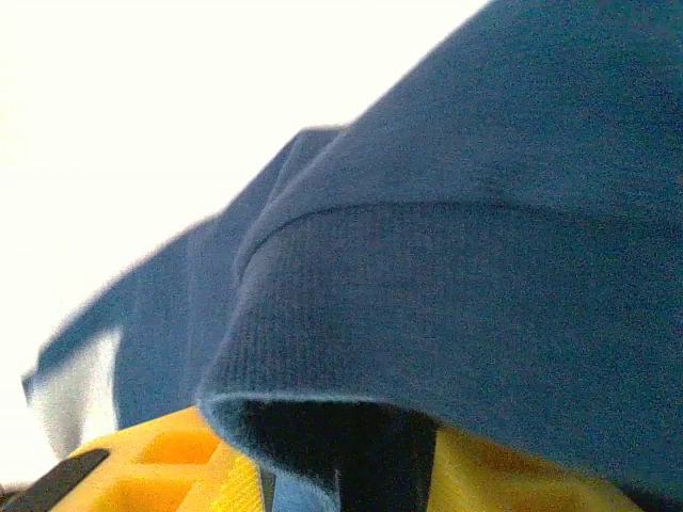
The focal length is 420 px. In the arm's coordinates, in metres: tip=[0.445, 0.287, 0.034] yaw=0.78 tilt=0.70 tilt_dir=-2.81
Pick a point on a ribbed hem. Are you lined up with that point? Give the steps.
Ribbed hem: pixel (406, 309)
Spot straight below the gripper: (345, 405)
Gap right in the image ≈ 0.020 m
Gap up in the image ≈ 0.028 m
Image right, in the arm's axes = (cos(yaw), sin(yaw)) = (cos(0.78), sin(0.78)) = (0.711, 0.703)
Image up, in the arm's axes = (-sin(yaw), cos(yaw)) = (-0.703, 0.711)
Move = gap right × image right + gap up × image up = 0.020 × (0.711, 0.703) + 0.028 × (-0.703, 0.711) = (-0.005, 0.034) m
Target = tip + move = (0.445, 0.287) + (-0.005, 0.034) = (0.440, 0.321) m
Distance to move = √((-0.005)² + 0.034²) = 0.034 m
Lined up (within 0.02 m)? 0.034 ≥ 0.02, so no
